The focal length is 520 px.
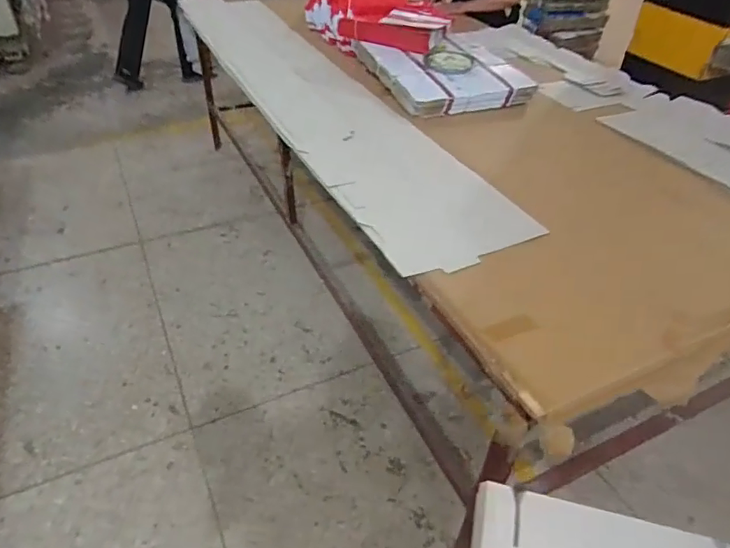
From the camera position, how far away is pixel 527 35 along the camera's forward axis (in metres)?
2.11

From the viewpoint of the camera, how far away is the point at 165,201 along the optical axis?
238.7 cm

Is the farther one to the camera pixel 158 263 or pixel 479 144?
pixel 158 263

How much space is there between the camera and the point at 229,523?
4.296ft

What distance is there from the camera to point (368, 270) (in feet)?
6.43

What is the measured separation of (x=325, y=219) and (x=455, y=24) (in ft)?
3.24

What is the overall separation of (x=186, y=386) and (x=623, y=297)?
1261 millimetres

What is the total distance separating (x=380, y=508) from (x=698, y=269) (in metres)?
0.96

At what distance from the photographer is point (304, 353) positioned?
1.75m

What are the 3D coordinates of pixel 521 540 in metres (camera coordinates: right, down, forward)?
(0.140, 0.238, 0.462)

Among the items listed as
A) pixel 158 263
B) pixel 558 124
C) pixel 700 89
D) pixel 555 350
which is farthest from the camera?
pixel 700 89

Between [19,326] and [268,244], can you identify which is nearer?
[19,326]

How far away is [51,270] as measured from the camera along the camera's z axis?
78.38 inches

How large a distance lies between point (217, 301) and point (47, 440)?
677mm

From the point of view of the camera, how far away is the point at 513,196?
1.45m

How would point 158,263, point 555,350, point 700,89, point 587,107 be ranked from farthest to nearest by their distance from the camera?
point 700,89, point 158,263, point 587,107, point 555,350

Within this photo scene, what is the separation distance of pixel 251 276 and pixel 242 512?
895 millimetres

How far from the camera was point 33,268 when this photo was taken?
197.7 centimetres

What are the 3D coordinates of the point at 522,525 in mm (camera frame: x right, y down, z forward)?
(143, 228, 469)

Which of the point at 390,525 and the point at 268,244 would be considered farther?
the point at 268,244

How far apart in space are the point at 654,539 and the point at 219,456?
4.012ft

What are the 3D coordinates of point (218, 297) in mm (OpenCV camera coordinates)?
(-540, 86, 1908)

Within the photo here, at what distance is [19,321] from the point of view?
179.9cm
